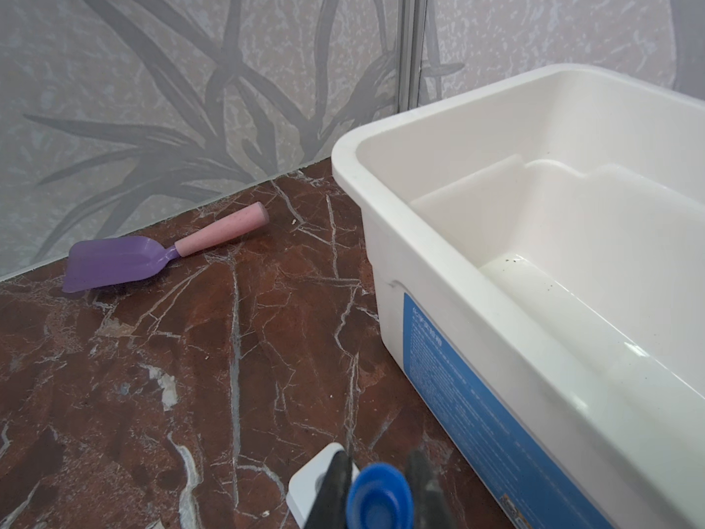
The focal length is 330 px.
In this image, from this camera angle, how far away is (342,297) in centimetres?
33.8

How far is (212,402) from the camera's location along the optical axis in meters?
0.276

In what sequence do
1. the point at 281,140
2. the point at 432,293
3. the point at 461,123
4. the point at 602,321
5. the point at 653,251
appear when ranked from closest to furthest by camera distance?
1. the point at 432,293
2. the point at 461,123
3. the point at 653,251
4. the point at 602,321
5. the point at 281,140

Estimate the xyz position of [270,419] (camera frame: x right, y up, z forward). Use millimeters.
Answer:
(-63, -114, 263)

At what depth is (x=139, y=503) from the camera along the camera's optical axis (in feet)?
0.763

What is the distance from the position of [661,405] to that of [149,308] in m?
0.458

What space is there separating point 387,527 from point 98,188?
534 mm

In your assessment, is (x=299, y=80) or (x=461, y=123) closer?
(x=461, y=123)

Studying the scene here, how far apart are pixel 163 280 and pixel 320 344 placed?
0.189 metres

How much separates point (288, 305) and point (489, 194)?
0.696 feet

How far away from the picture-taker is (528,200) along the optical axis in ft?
1.024

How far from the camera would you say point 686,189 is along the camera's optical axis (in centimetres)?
21.8

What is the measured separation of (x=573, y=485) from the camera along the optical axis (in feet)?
0.400

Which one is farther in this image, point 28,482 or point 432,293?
point 28,482

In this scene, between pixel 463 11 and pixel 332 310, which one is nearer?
pixel 332 310

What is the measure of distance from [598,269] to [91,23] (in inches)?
21.84

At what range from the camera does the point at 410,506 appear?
0.070 metres

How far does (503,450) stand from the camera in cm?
16.1

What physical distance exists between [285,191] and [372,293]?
20.4cm

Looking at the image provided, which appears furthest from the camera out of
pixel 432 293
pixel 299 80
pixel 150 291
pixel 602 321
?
pixel 299 80

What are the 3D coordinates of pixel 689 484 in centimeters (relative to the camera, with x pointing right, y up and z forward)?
(8.2, -5.0, 7.4)

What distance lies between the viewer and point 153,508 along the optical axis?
0.230 meters

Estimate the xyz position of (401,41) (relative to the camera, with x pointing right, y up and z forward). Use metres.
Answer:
(0.082, 0.341, 0.551)
